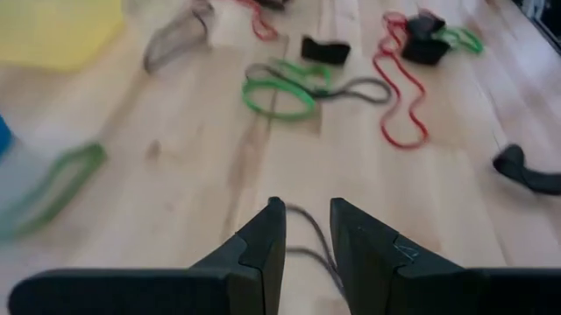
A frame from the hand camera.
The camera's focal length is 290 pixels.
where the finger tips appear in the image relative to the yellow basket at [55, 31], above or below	Below.
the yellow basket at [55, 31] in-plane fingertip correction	Left by 19.6 cm, then up by 7.6 cm.
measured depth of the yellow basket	22.9 cm.
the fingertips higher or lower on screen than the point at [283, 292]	Higher.
